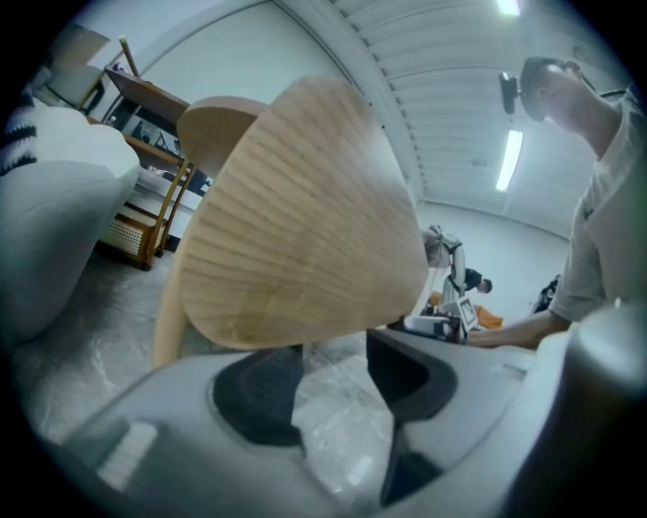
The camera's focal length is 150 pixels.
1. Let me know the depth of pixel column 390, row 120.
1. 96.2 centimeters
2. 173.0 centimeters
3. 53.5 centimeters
2. 173.0 centimeters
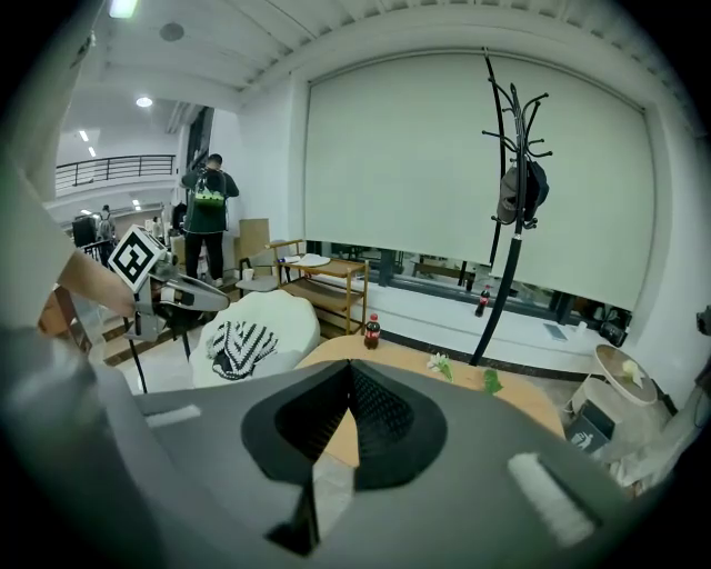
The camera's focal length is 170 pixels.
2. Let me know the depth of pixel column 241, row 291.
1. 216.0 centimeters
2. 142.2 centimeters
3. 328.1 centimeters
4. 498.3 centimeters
2. 142.2 centimeters
